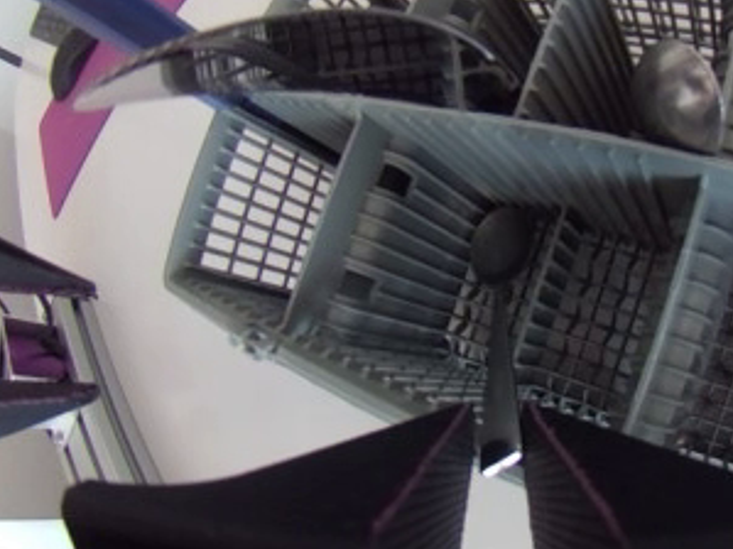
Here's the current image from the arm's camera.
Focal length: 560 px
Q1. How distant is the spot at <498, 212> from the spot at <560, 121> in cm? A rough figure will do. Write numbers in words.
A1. six centimetres

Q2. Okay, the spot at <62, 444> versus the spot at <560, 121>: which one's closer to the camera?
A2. the spot at <560, 121>

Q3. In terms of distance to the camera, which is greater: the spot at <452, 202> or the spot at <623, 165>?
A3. the spot at <452, 202>

